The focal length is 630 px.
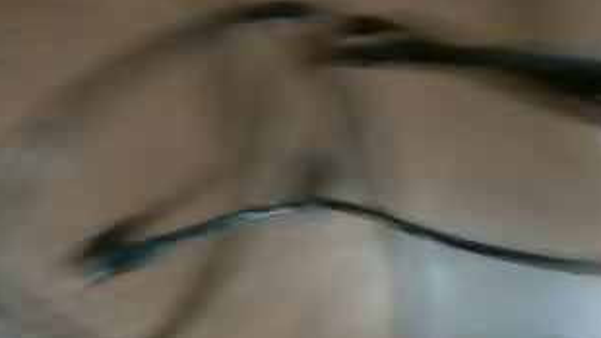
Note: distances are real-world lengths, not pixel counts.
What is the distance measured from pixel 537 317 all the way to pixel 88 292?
42.1cm

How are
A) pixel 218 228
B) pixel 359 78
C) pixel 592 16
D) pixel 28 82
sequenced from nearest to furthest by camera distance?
pixel 28 82, pixel 218 228, pixel 359 78, pixel 592 16

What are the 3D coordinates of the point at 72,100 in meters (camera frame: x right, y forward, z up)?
(-0.074, 0.197, 0.022)

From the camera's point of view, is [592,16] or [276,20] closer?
[276,20]

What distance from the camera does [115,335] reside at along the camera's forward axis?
220 millimetres

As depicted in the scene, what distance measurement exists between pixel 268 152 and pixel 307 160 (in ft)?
0.08

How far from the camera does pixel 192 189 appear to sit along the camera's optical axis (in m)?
0.24

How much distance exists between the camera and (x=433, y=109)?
366mm

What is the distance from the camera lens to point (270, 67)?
0.26m

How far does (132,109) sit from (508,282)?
34.9 cm

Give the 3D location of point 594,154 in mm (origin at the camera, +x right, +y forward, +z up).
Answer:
(243, 567, 11)

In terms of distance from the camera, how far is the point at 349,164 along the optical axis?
31.3 cm

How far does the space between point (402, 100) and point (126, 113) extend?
0.17m

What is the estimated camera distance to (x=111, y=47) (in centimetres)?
20.6

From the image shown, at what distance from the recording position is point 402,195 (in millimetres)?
353

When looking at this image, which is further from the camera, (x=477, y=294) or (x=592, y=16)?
(x=592, y=16)

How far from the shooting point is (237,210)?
25.9 centimetres

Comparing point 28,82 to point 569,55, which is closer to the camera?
point 28,82

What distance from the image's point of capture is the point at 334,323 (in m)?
0.32

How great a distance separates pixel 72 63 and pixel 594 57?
45.7cm

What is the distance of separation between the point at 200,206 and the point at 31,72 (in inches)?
3.33

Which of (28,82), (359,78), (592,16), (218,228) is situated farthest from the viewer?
(592,16)

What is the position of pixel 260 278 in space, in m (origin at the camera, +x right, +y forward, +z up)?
(-0.018, 0.276, -0.048)
